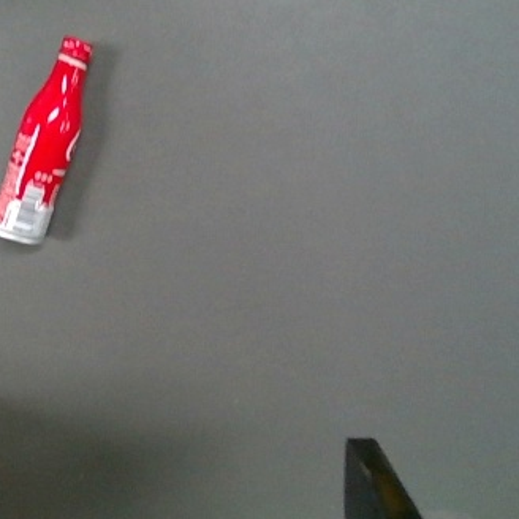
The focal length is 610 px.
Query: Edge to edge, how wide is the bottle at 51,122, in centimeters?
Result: 5.2 cm wide.
